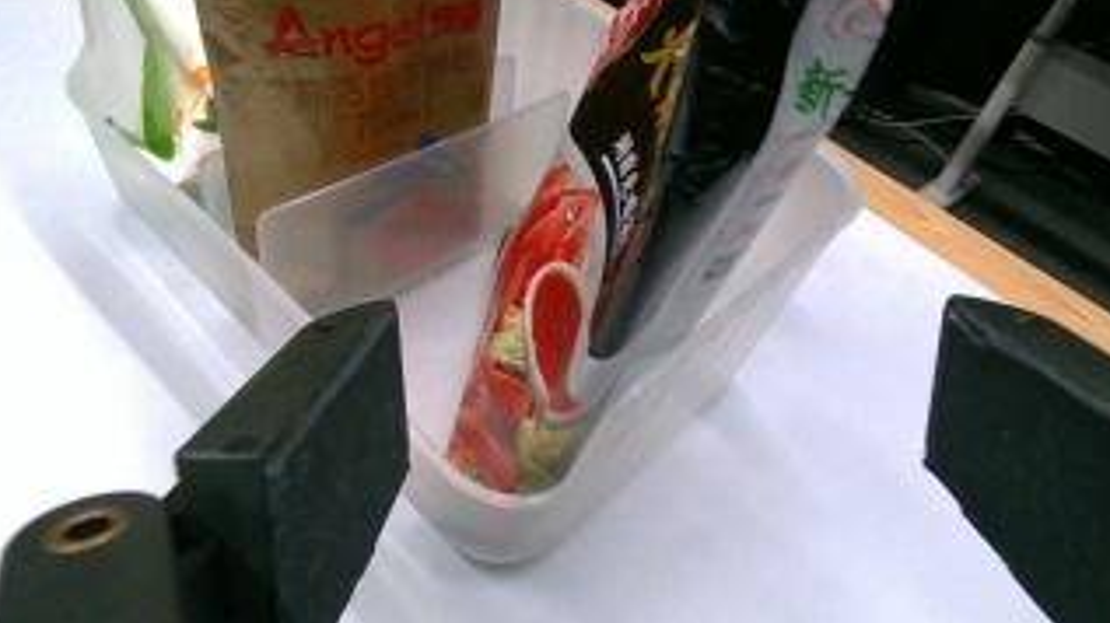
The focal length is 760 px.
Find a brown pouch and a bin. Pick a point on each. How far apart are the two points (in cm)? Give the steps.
Brown pouch: at (358, 29), depth ~ 19.8 cm
Bin: at (702, 344), depth ~ 17.3 cm
Difference in the image plane ~ 11.8 cm
Depth difference = 19.8 - 17.3 = 2.5 cm
Distance = sqrt(difference in the image plane**2 + depth difference**2) = sqrt(11.8**2 + 2.5**2) = 12.1 cm
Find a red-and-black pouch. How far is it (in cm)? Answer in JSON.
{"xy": [702, 96], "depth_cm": 11.0}
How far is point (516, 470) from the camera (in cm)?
17.7
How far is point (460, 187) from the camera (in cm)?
26.5
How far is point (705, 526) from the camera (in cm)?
24.0
